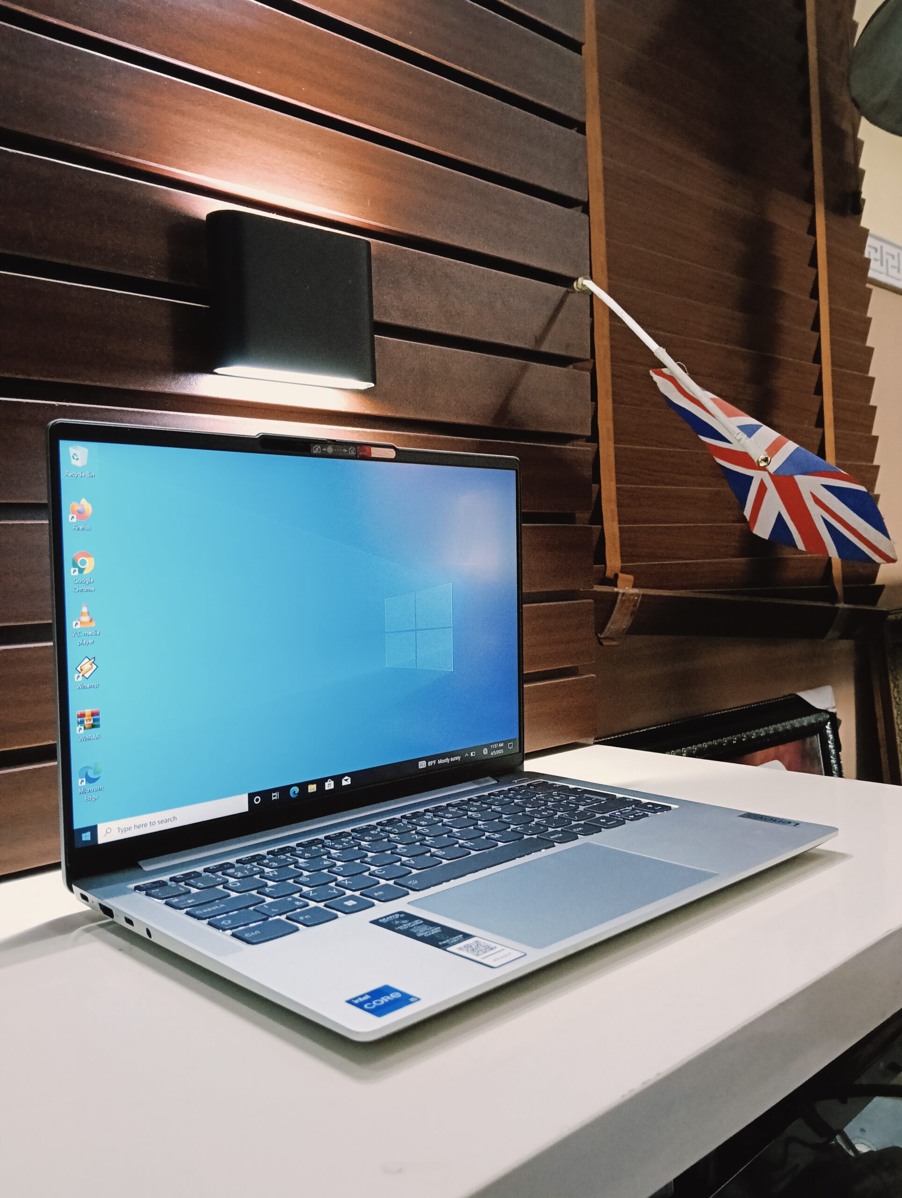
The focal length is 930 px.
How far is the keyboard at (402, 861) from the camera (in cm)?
49.0
